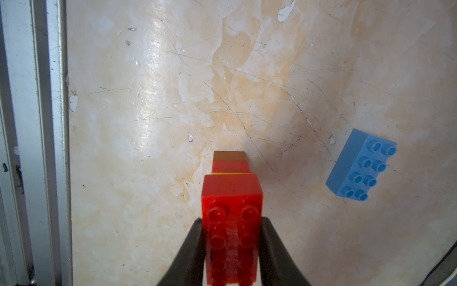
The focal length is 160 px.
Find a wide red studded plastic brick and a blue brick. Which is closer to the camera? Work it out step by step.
Wide red studded plastic brick: pixel (232, 195), depth ≈ 7.7 cm
Blue brick: pixel (367, 151), depth ≈ 15.2 cm
Comparison: 7.7 < 15.2
Closer: wide red studded plastic brick
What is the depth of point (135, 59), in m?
0.133
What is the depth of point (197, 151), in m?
0.162
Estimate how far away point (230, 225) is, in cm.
8.0
